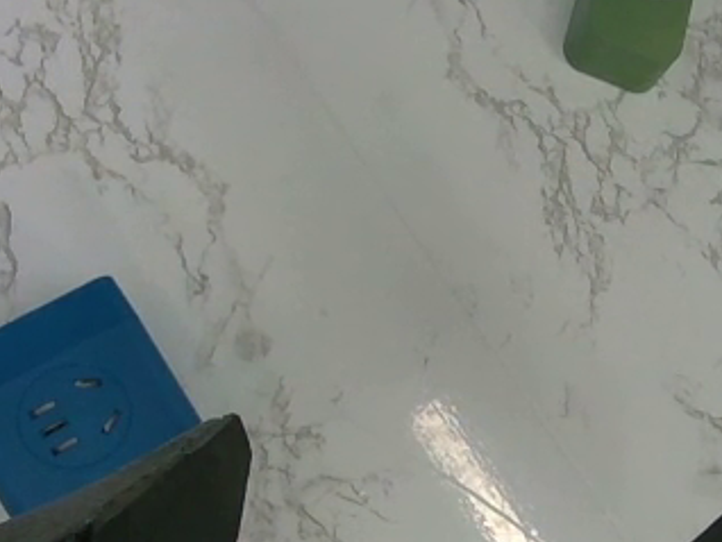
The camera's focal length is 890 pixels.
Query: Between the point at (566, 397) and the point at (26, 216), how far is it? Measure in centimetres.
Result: 21.8 cm.
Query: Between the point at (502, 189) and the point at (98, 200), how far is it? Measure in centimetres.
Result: 16.0 cm.
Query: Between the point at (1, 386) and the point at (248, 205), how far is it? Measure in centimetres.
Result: 12.1 cm.
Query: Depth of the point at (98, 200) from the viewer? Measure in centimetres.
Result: 35.4 cm.
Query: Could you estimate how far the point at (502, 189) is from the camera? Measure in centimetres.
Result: 37.9 cm.
